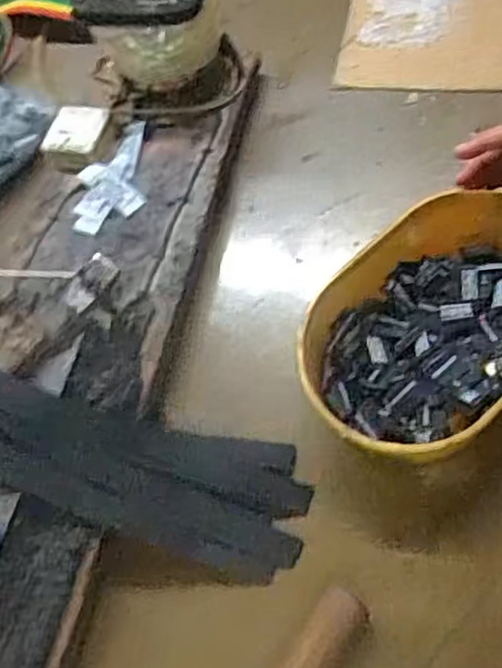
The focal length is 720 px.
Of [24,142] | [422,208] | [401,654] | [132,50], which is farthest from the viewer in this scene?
[24,142]

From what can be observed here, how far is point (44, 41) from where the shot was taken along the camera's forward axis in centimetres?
70.4

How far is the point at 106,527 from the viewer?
17.64 inches

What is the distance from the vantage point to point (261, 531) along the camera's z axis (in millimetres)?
450

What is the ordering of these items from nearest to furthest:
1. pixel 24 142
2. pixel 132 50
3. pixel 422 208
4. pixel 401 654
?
pixel 401 654 < pixel 422 208 < pixel 132 50 < pixel 24 142

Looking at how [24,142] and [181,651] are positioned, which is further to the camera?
[24,142]

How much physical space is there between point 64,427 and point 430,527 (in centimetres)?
22.7

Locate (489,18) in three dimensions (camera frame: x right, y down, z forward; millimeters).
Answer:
(205, -272, 582)

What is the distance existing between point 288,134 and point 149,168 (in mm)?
116

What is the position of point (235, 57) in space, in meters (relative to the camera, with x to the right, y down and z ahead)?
(-0.013, -0.232, 0.589)

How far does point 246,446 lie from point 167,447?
0.05 metres

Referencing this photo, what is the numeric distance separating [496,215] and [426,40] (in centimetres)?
21.7

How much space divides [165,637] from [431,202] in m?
0.31

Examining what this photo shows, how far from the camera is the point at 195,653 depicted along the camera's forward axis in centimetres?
43.9

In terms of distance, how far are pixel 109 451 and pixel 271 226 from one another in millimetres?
205

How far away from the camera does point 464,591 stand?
16.25 inches

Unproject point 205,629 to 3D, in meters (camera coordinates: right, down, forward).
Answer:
(-0.025, 0.170, 0.442)

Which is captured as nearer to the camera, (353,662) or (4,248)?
(353,662)

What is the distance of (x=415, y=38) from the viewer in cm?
59.1

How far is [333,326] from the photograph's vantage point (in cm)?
47.1

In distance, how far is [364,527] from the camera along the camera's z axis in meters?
0.44

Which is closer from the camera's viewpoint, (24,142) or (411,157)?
(411,157)

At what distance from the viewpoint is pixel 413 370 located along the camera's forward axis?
45.1 cm
